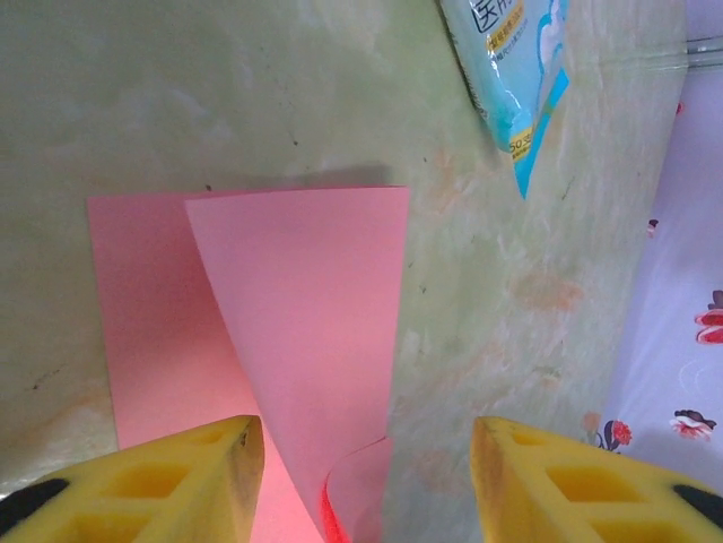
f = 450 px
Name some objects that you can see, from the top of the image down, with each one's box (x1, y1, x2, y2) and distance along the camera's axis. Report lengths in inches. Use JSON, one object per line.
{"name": "blue wipes packet", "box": [439, 0, 568, 198], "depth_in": 6.6}
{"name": "pink paper", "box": [186, 188, 408, 536], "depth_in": 5.2}
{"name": "pink paper", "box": [88, 193, 323, 543], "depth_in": 4.3}

